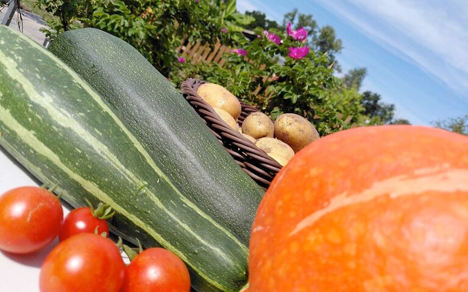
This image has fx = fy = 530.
<question>Estimate the potato at (295, 131)'s real width, not how big it looks in the image. Reply in plain English.</question>
<answer>The real width of the potato at (295, 131) is roughly 4.9 cm.</answer>
<question>What is the direct line distance between the potato at (295, 131) and the pile of potatoes at (261, 125)? Reply in plain English.</question>
<answer>Straight-line distance, the potato at (295, 131) to the pile of potatoes at (261, 125): 5.6 cm.</answer>
<question>I need the length of the red tomato at (81, 223). Reply in plain English.</question>
<answer>The object referred to as the red tomato at (81, 223) is roughly 4.1 cm long.</answer>
<question>What's the depth to the pile of potatoes at (261, 125)? Reply in plain English.</question>
<answer>Along the camera's viewing axis, the pile of potatoes at (261, 125) is 82.5 cm out.</answer>
<question>which one closer to camera, the potato at (295, 131) or the zucchini at (164, 125)? Reply in plain English.</question>
<answer>Of the potato at (295, 131) and the zucchini at (164, 125), nearest the camera position is the zucchini.</answer>
